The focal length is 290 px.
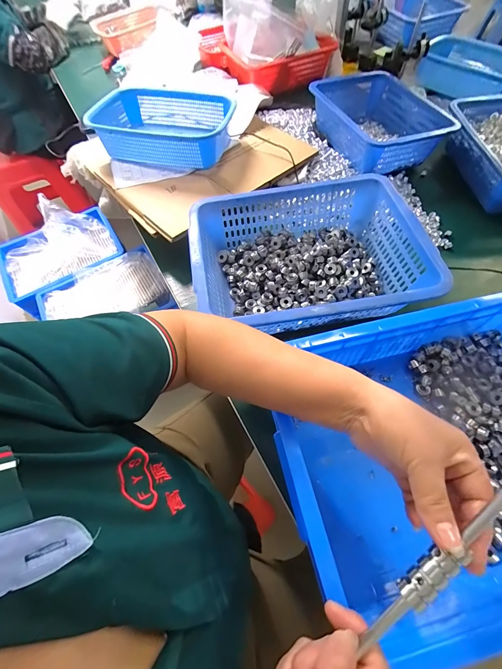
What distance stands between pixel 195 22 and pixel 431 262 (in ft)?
4.22

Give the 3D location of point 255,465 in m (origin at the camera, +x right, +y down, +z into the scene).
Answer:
(0.017, 0.483, 1.051)

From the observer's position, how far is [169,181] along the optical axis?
1.918 ft

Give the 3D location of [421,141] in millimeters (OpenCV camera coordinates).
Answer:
(356, -403, 595)

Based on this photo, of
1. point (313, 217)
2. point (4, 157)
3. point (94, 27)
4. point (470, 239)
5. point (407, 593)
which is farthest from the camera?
point (4, 157)

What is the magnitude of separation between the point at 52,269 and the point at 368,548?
1.21 m

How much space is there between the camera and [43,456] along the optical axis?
16.9 centimetres

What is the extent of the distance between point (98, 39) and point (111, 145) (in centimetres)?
90.5

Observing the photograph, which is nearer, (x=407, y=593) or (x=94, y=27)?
(x=407, y=593)

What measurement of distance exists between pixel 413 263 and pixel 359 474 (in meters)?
0.33

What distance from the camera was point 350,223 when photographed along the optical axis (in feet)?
1.81

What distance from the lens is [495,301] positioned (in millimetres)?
377

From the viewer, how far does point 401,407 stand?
0.751ft

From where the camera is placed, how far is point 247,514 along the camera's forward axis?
0.65 m

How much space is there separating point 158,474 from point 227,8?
3.487ft

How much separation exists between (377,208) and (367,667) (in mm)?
571

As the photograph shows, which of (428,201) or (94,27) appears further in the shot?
(94,27)

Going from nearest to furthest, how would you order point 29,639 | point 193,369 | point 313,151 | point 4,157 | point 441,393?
point 29,639 < point 193,369 < point 441,393 < point 313,151 < point 4,157

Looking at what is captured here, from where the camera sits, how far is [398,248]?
0.48 meters

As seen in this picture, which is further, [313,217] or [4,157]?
[4,157]

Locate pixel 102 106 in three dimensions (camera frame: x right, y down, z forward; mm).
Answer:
(-325, -501, 625)

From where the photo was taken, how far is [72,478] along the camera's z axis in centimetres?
17.8

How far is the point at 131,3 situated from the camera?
3.399 feet
